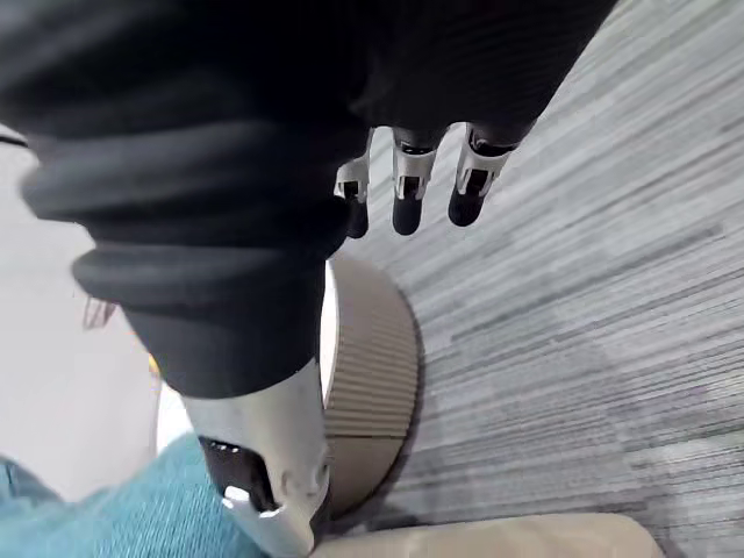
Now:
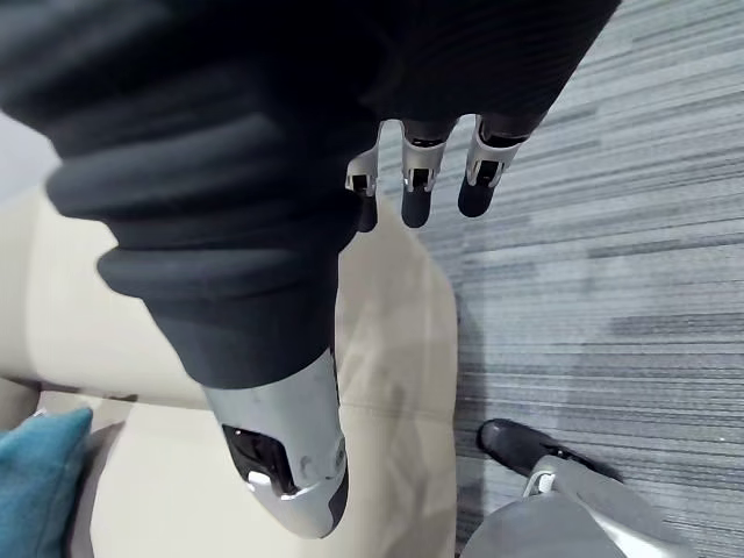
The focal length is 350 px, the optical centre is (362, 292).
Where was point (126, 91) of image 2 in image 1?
on the gripper
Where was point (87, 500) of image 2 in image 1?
out of view
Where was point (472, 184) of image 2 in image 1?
on the gripper
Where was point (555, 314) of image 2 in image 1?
out of view
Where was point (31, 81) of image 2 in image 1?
on the gripper
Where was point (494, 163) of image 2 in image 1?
on the gripper
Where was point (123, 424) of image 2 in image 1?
out of view
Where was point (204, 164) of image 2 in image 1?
on the gripper
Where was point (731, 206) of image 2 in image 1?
out of view
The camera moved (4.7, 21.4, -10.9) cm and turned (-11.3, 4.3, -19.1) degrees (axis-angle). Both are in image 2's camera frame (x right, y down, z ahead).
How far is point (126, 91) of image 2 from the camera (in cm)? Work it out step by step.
In image 1: it moves with the camera, so can't triangulate
Depth by eye ~ 3.9 cm
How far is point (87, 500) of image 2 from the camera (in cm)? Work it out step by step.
In image 1: out of view, so can't triangulate
Depth by eye ~ 41.9 cm
